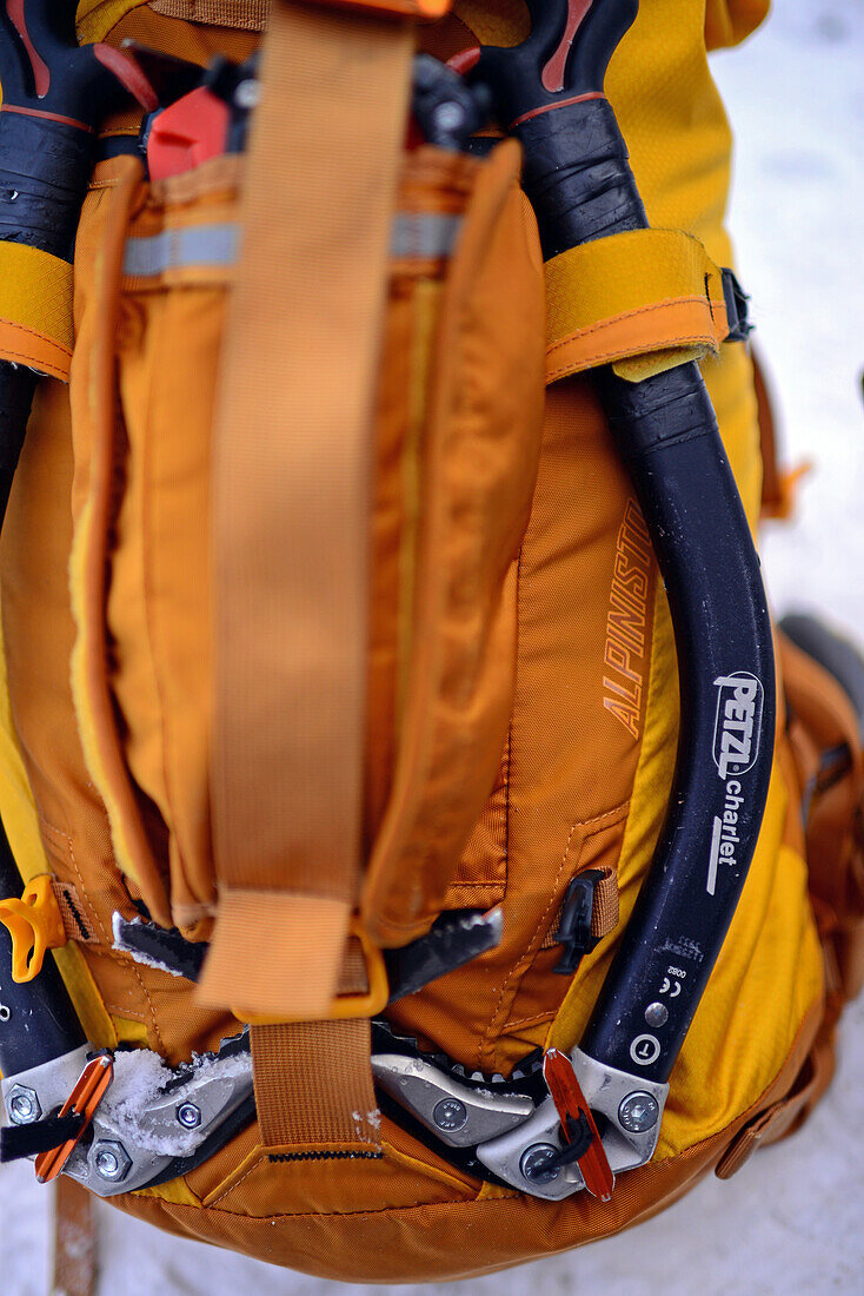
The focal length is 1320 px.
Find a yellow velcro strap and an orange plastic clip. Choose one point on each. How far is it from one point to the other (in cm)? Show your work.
Yellow velcro strap: pixel (632, 305), depth ≈ 39.6 cm
Orange plastic clip: pixel (571, 1116), depth ≈ 41.7 cm
Gap across the image ≈ 25.2 cm
Depth gap = 41.7 - 39.6 = 2.1 cm
Distance = √(gap across the image² + depth gap²) = √(25.2² + 2.1²) = 25.3 cm
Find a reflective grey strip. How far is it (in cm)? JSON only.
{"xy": [227, 245], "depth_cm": 33.8}
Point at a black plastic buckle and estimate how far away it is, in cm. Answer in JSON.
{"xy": [577, 921], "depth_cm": 41.5}
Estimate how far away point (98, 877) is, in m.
0.43
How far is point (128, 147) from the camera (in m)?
0.41
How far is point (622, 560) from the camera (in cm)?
43.4
